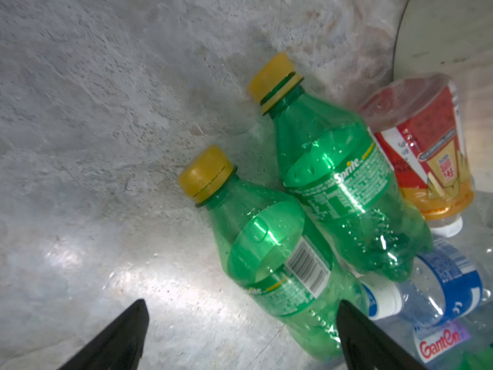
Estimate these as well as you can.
Find the gripper displacement, left-right and up-down in the camera view, that aligns it with the orange-red labelled bottle seen at (421,150). Measure in centimetres. Digits only. Positive means right and down.

(11.8, -4.9)

if the hand moves 4 centimetres straight ahead, does it still fall short of the orange-red labelled bottle seen at (421,150)
Return a boolean.

true

